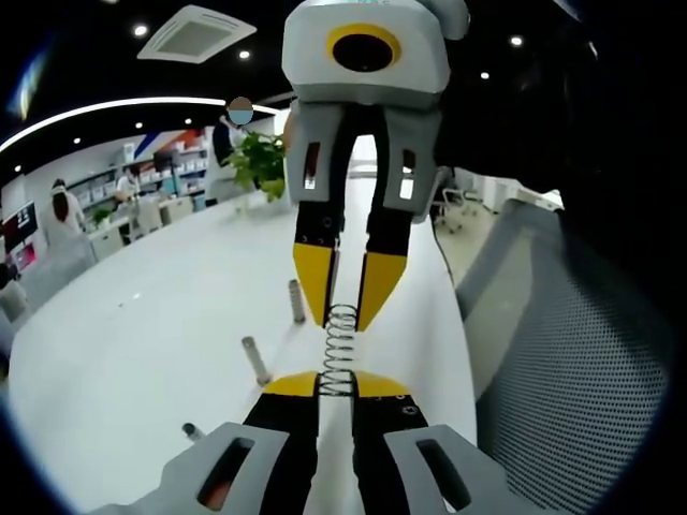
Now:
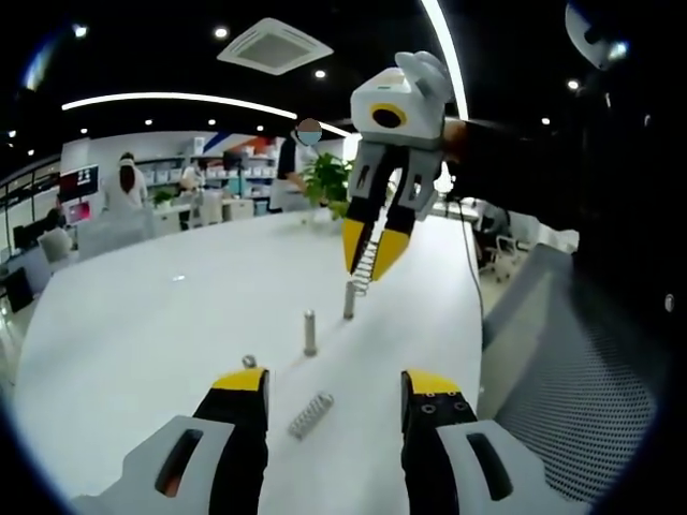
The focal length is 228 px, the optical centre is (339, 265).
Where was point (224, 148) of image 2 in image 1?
[155, 149]
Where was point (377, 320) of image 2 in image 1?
hidden
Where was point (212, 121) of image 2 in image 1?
[139, 124]
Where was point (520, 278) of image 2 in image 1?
[494, 236]
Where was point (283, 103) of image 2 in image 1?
[209, 91]
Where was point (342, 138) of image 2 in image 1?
[272, 116]
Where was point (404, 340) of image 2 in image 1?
[372, 336]
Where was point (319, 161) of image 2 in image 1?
[246, 142]
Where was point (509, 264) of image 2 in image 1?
[459, 215]
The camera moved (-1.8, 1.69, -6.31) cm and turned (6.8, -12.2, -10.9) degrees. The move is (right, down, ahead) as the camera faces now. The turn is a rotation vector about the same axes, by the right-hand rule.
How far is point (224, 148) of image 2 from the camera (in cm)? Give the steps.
In image 1: (155, 149)
Lens distortion: too large to triangulate
Depth ≈ 399.6 cm
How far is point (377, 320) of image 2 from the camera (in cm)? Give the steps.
In image 1: hidden, so can't triangulate
Depth ≈ 33.4 cm
